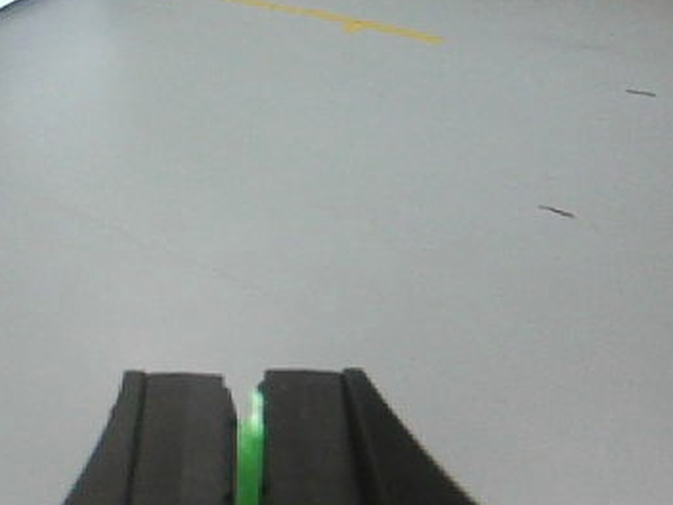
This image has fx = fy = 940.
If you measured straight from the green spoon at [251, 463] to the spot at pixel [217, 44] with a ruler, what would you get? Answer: about 2.55m
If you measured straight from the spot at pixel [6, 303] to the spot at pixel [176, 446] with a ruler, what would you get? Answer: about 1.65m
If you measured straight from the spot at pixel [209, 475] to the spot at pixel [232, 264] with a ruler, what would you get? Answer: about 1.68m
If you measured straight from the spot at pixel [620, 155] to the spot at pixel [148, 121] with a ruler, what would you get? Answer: about 1.07m
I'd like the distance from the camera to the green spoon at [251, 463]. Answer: about 0.10m
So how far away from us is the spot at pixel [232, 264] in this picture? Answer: about 1.77m
